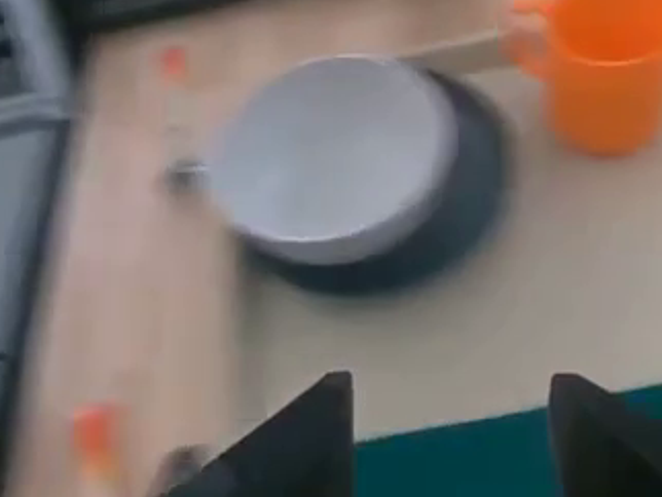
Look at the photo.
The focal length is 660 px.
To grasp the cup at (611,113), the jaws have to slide right.
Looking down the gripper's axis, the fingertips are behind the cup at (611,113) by 34 centimetres.
